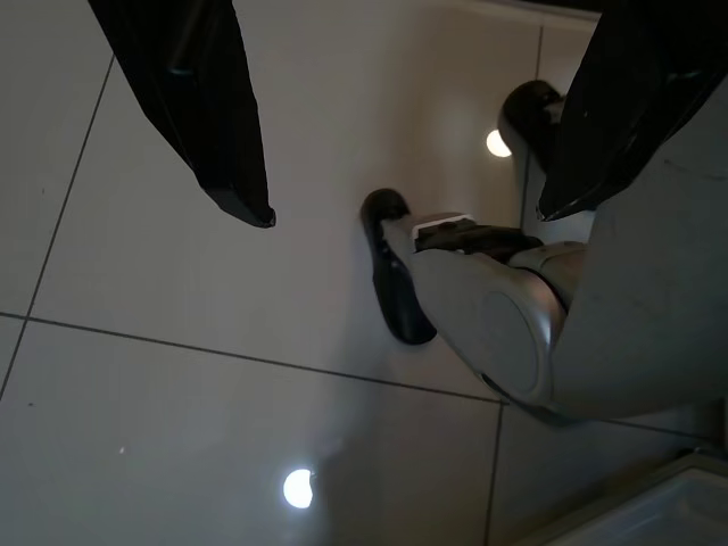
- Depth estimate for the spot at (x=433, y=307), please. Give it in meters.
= 0.356
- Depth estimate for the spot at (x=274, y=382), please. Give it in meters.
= 0.572
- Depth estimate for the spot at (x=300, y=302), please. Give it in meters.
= 0.593
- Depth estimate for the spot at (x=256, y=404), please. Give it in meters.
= 0.565
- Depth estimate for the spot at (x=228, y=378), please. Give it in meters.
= 0.568
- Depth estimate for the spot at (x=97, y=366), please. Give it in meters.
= 0.557
